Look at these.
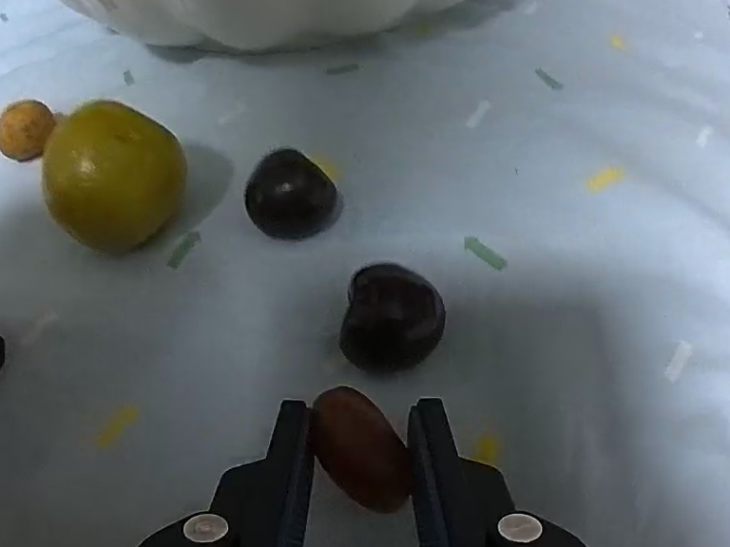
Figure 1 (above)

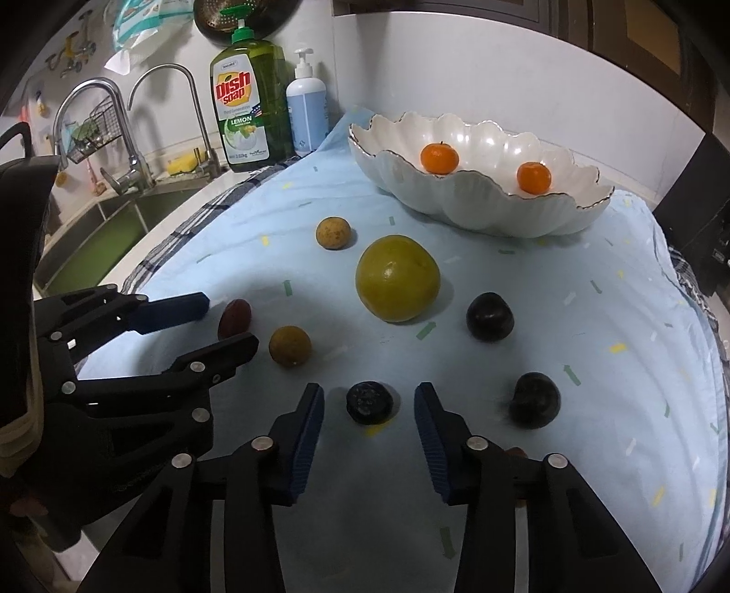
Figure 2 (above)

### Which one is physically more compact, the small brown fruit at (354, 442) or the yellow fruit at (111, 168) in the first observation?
The small brown fruit

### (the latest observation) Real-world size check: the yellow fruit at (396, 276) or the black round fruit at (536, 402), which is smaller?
The black round fruit

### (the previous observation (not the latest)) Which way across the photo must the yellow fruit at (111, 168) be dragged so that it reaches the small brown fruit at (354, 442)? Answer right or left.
Right

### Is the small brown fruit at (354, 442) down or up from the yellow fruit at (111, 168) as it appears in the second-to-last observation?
Down

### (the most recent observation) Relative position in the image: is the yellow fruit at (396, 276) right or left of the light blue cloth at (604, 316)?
Left

